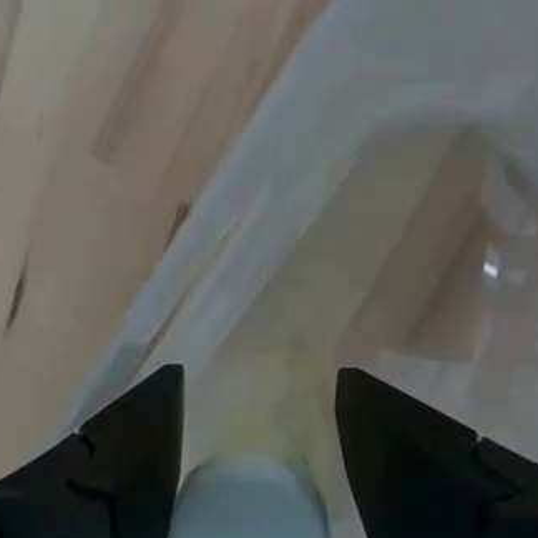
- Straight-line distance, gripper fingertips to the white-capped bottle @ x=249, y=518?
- 3 centimetres
